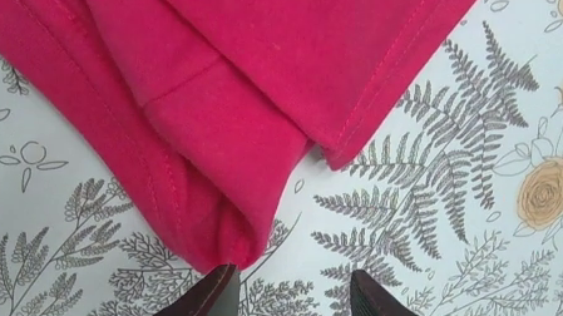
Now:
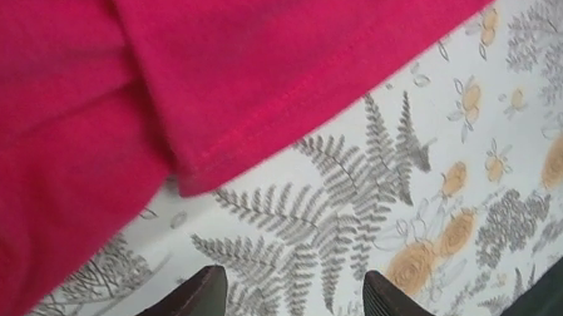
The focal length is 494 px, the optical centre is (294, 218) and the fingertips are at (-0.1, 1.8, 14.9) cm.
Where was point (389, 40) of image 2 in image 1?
out of view
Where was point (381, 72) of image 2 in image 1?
[458, 9]
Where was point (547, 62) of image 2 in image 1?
out of view
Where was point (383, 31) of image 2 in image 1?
out of view
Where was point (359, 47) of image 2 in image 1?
out of view
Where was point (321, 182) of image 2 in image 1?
[419, 127]
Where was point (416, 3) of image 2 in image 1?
out of view
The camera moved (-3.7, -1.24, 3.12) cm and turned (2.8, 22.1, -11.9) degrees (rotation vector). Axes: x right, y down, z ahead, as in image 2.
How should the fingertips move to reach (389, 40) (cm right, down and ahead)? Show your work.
In image 1: out of view, so can't triangulate
Depth by eye ≈ 18.2 cm
Right of the camera = (x - centre x) × depth / focal length = (389 - 294) × 18.2 / 494 = 3.5 cm
Down from the camera = (y - centre y) × depth / focal length = (40 - 218) × 18.2 / 494 = -6.6 cm
From the fingertips = (right, down, depth) - fingertips = (3.5, -6.6, 18.2) - (-0.1, 1.8, 14.9) = (3.6, -8.4, 3.3) cm
If I closed now, would that point be between the fingertips? no
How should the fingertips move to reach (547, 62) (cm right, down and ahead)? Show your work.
In image 1: out of view, so can't triangulate
Depth by eye ≈ 27.1 cm
Right of the camera ≈ 14.0 cm
Down from the camera ≈ -8.7 cm
From the fingertips = (right, down, depth) - fingertips = (14.0, -8.7, 27.1) - (-0.1, 1.8, 14.9) = (14.1, -10.5, 12.2) cm
If I closed now, would that point be between the fingertips? no
